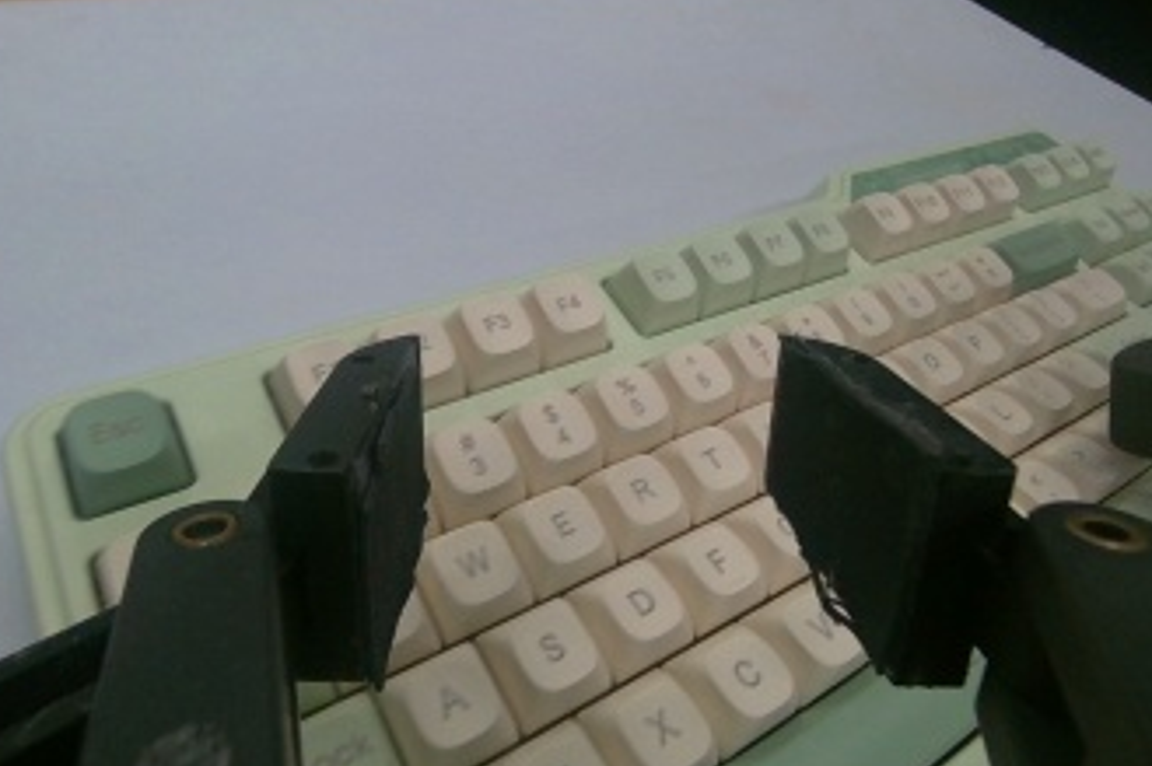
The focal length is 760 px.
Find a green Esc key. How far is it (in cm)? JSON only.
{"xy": [127, 463], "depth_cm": 12.7}
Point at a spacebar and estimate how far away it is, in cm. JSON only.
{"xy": [863, 743], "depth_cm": 12.9}
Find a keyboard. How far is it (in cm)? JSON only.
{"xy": [628, 666], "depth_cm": 12.9}
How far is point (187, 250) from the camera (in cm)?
21.6
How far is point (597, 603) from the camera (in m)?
0.133
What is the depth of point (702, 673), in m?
0.128
